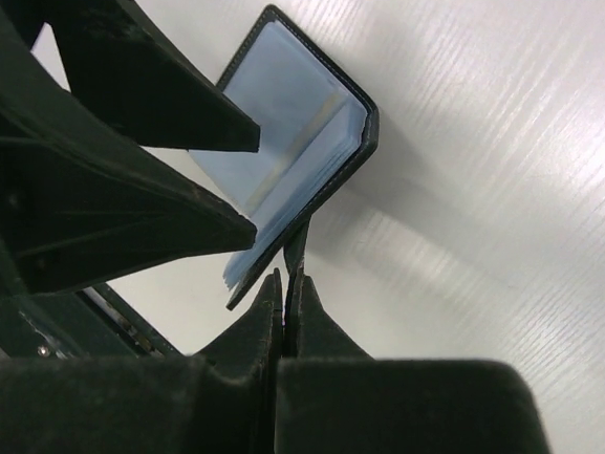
Question: Please tell me whether the spot at (426, 293) or the spot at (101, 74) is farther from the camera.
Options: the spot at (101, 74) | the spot at (426, 293)
Answer: the spot at (426, 293)

Question: does the spot at (489, 308) sit further than 0.099 m away from the lens
Options: Yes | No
Answer: Yes

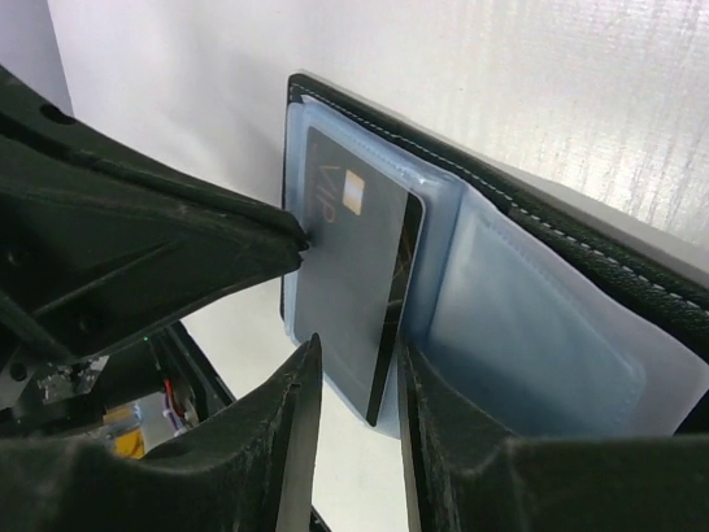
Question: Please tell me whether the spot at (249, 107) or the spot at (236, 317) is farther from the camera.
Options: the spot at (236, 317) | the spot at (249, 107)
Answer: the spot at (236, 317)

Question: does the spot at (98, 347) sit further than 0.3 m away from the lens
Options: No | Yes
Answer: No

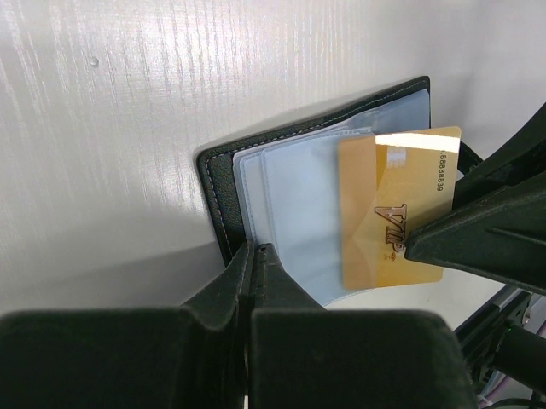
Question: Please tell me whether the spot at (275, 83) or the spot at (231, 285) is farther from the camera.
Options: the spot at (275, 83) | the spot at (231, 285)
Answer: the spot at (275, 83)

Question: does the spot at (530, 13) sit further than 0.21 m away from the lens
Options: Yes | No
Answer: Yes

